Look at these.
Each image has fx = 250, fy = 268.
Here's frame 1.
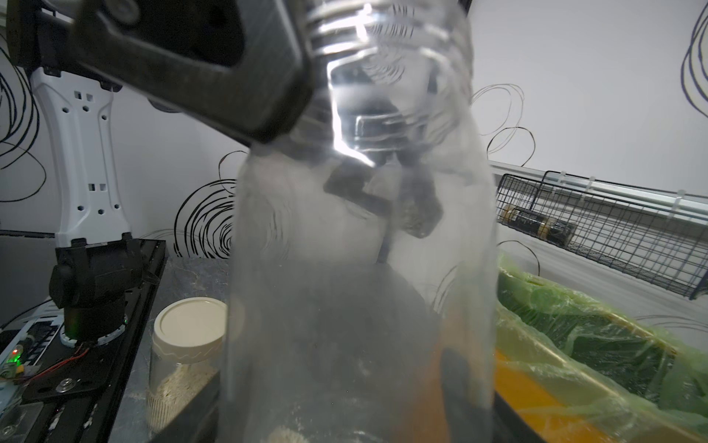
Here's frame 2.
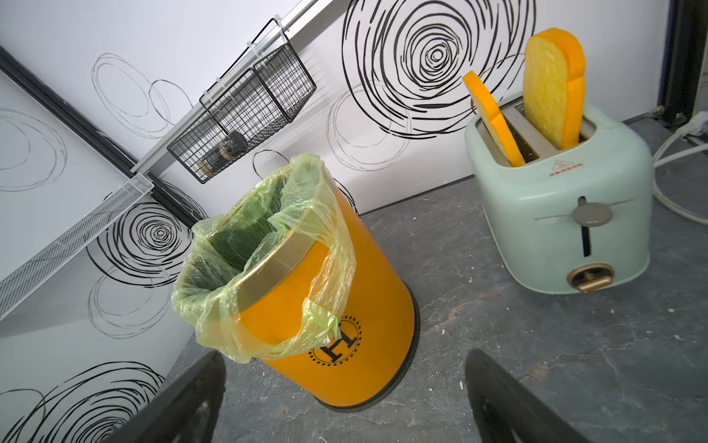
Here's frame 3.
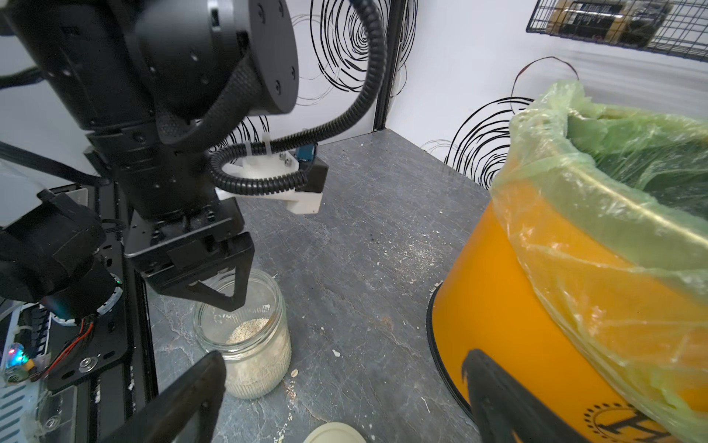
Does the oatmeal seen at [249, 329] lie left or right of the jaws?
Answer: Left
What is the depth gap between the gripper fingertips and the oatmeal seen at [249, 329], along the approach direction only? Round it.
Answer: 0.10 m
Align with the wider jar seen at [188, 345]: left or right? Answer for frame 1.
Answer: Left
